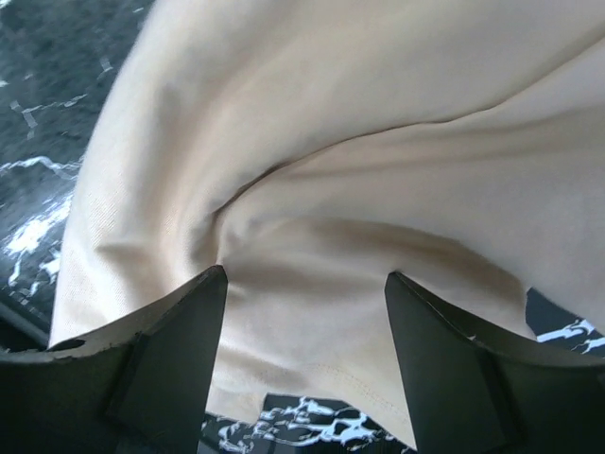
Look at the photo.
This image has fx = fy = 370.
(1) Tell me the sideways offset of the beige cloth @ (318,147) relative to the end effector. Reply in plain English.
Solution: For the fingers to line up with the beige cloth, the hand should shift 0.6 cm to the right.
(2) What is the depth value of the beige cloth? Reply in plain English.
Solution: The camera is separated from the beige cloth by 12.1 cm.
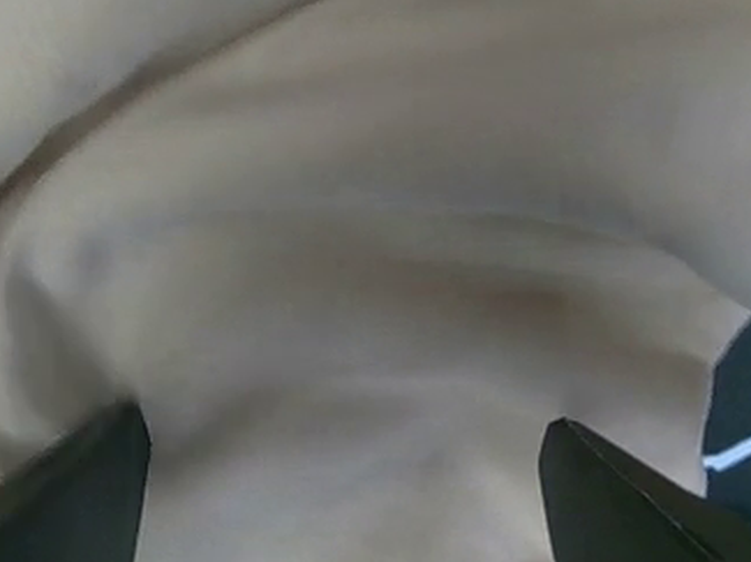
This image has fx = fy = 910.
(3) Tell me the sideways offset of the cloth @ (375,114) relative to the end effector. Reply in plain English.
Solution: For the fingers to line up with the cloth @ (375,114), the hand should shift 0.6 cm to the right.
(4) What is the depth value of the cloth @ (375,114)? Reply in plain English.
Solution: The camera is separated from the cloth @ (375,114) by 12.9 cm.
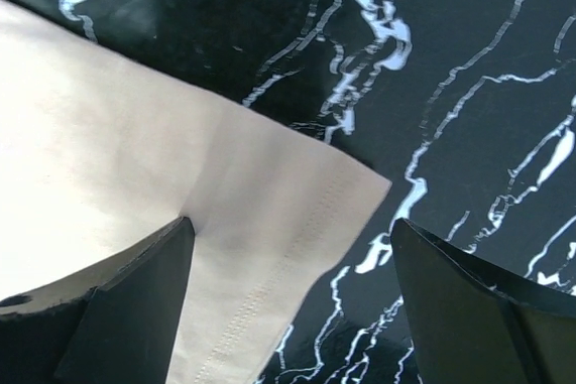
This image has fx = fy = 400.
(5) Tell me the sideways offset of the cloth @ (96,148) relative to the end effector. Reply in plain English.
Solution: For the fingers to line up with the cloth, the hand should shift 6.6 cm to the left.
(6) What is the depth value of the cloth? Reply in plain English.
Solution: The camera is separated from the cloth by 13.3 cm.
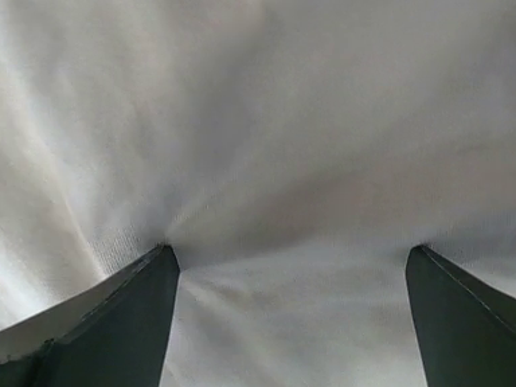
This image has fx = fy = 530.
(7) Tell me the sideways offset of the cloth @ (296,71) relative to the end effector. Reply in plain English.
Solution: For the fingers to line up with the cloth @ (296,71), the hand should shift 0.3 cm to the right.
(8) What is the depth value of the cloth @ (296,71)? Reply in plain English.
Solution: The camera is separated from the cloth @ (296,71) by 12.2 cm.
